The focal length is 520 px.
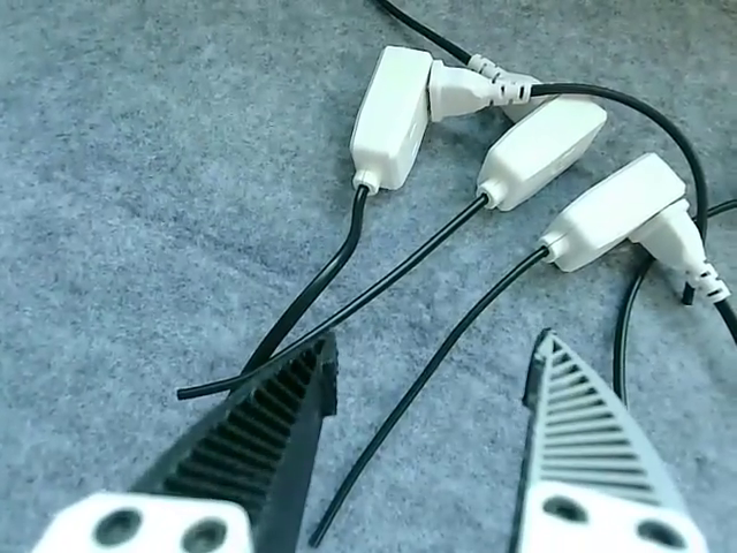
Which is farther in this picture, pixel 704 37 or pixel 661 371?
pixel 704 37

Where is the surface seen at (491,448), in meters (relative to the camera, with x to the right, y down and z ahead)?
(0.043, 0.061, 0.184)

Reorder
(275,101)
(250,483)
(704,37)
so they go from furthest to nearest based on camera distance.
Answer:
(704,37), (275,101), (250,483)

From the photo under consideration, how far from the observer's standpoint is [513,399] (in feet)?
0.623

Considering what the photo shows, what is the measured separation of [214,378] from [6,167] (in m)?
0.119

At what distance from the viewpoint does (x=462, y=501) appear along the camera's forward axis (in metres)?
0.178

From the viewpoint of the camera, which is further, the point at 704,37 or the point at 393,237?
the point at 704,37

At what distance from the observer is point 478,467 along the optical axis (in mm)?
182

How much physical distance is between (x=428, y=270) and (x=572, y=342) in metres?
0.061

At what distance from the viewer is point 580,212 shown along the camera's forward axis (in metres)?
0.188

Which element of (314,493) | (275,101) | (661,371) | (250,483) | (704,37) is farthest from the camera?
(704,37)

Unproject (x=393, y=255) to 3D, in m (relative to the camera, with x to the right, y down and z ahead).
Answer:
(0.010, -0.008, 0.205)

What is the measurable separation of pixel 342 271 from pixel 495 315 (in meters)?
0.061

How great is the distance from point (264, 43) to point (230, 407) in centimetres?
18.8

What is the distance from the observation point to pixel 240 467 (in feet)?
0.286

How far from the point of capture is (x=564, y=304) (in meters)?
0.205

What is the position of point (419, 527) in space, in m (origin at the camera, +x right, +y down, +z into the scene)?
(0.017, 0.083, 0.174)

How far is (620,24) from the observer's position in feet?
0.845

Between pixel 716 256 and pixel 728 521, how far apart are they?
0.338 ft

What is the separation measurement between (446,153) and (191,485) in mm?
176

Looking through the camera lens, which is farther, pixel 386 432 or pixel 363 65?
pixel 363 65

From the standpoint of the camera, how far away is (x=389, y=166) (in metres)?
0.195

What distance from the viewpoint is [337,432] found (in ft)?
0.596
